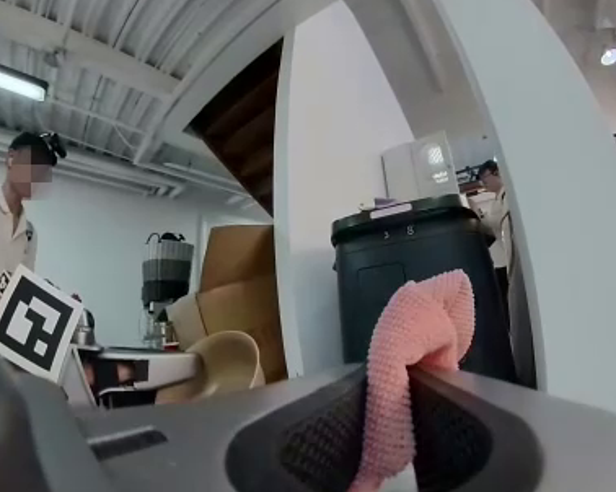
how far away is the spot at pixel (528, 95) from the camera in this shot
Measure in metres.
Roughly 0.29 m.

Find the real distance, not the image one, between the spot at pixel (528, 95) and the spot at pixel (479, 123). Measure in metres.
Roughly 6.19 m.

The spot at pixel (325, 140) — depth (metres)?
Roughly 1.31 m.

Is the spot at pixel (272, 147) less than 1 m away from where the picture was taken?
No.

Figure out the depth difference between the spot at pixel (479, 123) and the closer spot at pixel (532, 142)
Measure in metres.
Roughly 4.25 m.

